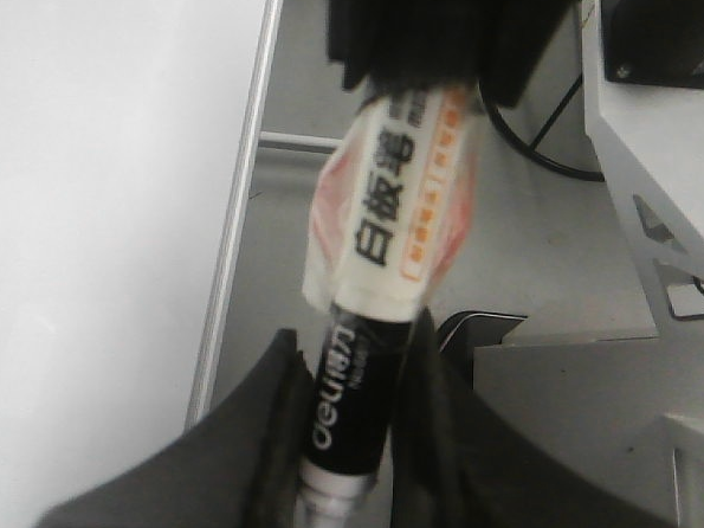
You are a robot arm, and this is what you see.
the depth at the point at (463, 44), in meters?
0.089 m
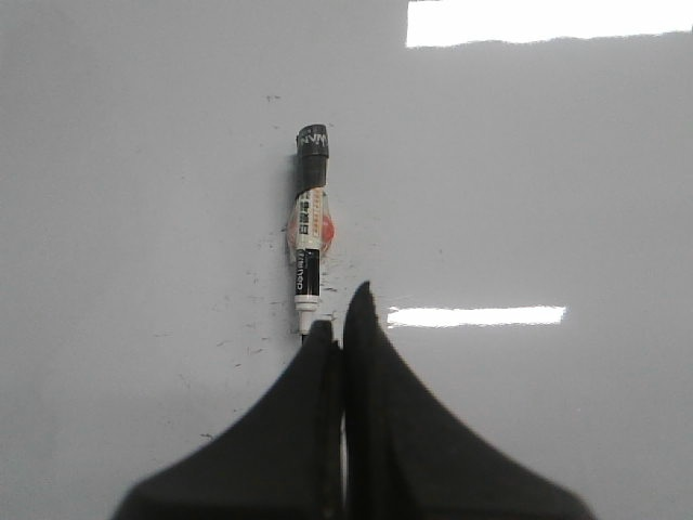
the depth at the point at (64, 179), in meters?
0.353 m
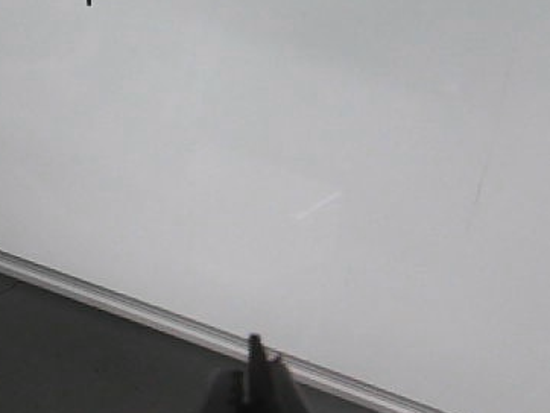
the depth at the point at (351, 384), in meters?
0.468 m
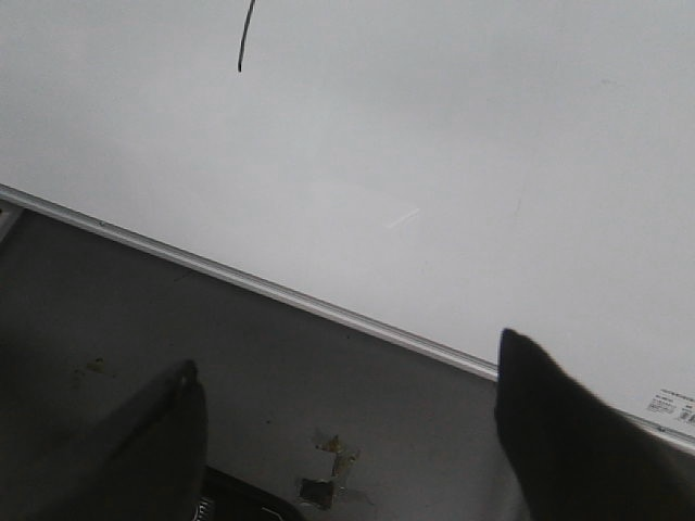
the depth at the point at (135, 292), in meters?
1.225 m
